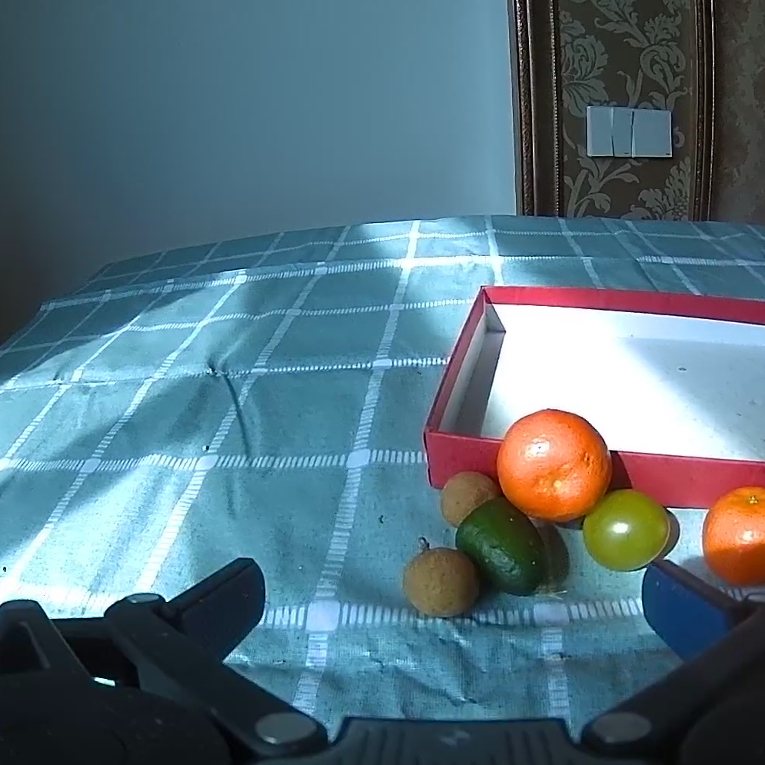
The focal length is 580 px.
Operator: How long is the dark green oval fruit near (497, 535) in reality? [centimeters] Number only.
Robot: 3.9
Operator: What distance separates the green tomato near (625, 532) from the dark green oval fruit near (497, 535)? [centimeters] Number only.
Robot: 5.1
Operator: Grasp planning: width of the dark green oval fruit near (497, 535)? [centimeters] Number only.
Robot: 2.8
Operator: From this photo, how wide is the large orange near (553, 462)? [centimeters] Number only.
Robot: 4.5
